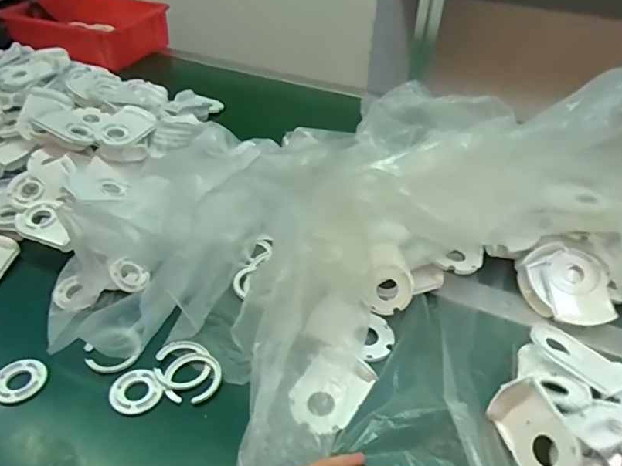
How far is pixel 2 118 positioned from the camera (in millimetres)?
689

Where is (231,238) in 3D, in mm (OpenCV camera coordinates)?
(-90, 6, 578)

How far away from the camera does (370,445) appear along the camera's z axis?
425mm

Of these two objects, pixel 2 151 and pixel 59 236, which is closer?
pixel 59 236

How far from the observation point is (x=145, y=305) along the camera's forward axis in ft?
1.623

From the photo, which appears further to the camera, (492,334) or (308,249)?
(492,334)

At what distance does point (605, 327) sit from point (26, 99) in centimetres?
75.1

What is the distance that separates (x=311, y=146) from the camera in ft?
2.133

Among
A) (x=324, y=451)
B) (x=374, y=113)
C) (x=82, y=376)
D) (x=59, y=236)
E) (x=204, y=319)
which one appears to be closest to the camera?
(x=324, y=451)

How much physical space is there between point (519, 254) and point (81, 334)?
1.541ft

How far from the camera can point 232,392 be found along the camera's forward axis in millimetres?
460

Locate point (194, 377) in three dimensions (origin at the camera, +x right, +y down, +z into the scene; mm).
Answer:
(-107, 132, 469)

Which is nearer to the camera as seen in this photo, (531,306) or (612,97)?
(612,97)

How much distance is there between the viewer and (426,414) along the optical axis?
1.412 feet

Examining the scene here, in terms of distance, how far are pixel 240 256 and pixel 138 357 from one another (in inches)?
6.29

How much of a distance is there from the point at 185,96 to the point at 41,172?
347 millimetres

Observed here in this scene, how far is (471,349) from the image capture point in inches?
19.92

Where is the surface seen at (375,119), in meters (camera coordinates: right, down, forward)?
(0.080, -0.139, 0.636)

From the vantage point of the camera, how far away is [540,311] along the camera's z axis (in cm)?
55.2

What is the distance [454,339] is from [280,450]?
0.675 ft

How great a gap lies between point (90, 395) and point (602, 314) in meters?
0.507

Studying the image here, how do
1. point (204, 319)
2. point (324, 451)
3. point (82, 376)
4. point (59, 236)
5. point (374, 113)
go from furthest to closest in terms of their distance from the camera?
1. point (374, 113)
2. point (59, 236)
3. point (204, 319)
4. point (82, 376)
5. point (324, 451)

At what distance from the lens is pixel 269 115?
146.9cm
